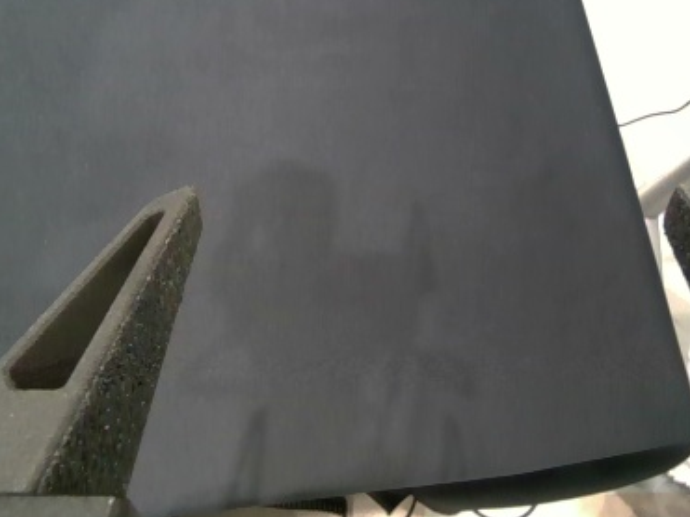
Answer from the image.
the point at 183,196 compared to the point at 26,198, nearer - The point at 183,196
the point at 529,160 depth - 385 millimeters
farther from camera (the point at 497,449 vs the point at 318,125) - The point at 318,125
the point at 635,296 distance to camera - 364 millimeters
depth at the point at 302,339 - 341 millimeters
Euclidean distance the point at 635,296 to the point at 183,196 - 325 millimeters
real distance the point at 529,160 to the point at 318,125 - 138 millimeters
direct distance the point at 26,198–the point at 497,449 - 300 millimeters
